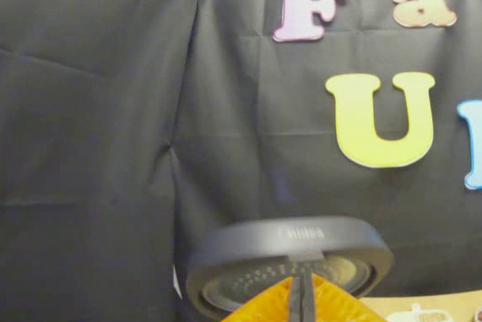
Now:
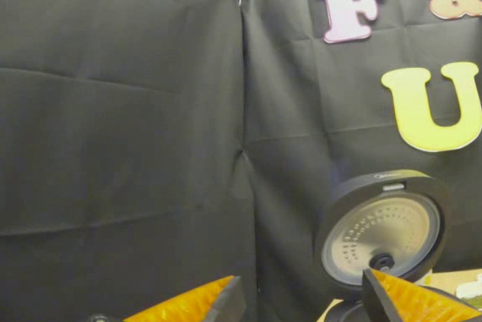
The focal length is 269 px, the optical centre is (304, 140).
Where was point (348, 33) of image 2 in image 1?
[299, 32]
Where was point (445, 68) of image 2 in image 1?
[397, 78]
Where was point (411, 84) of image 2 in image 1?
[357, 91]
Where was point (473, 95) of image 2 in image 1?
[426, 109]
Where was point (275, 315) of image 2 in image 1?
out of view
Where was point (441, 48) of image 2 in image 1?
[398, 57]
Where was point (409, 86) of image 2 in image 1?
[355, 94]
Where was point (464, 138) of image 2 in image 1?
[409, 155]
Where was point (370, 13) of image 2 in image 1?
[327, 14]
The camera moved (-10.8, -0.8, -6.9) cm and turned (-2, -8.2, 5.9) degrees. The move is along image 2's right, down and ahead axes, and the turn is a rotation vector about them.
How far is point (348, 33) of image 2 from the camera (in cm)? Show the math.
Match in image 1: (299, 32)
Lens distortion: too large to triangulate
Estimated depth ≈ 98.9 cm
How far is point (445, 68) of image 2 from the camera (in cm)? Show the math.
Match in image 1: (397, 78)
Lens distortion: too large to triangulate
Estimated depth ≈ 83.1 cm
